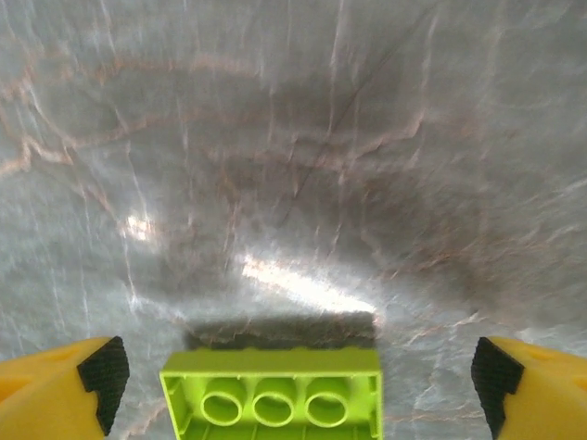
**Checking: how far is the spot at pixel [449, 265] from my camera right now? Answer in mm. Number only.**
100

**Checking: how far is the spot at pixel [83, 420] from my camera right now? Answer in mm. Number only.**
77

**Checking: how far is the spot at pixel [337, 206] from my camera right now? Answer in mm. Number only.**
98

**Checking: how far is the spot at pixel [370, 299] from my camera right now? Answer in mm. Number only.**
106

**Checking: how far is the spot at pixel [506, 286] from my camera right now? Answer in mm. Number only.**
100

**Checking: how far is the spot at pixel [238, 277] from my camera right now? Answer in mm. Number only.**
109

